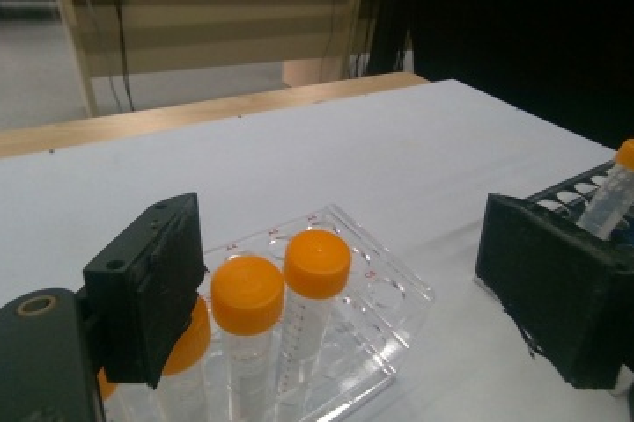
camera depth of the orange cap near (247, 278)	10.8 cm
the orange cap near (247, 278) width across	1.9 cm
